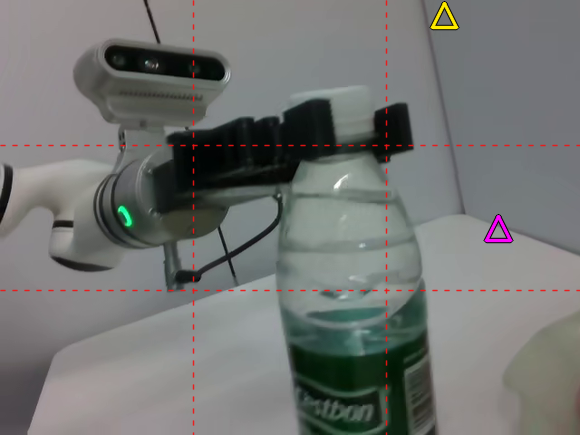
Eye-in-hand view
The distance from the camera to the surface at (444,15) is 69.3cm.
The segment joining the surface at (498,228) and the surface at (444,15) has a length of 28.6cm.
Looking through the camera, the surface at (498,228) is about 74.0cm away.
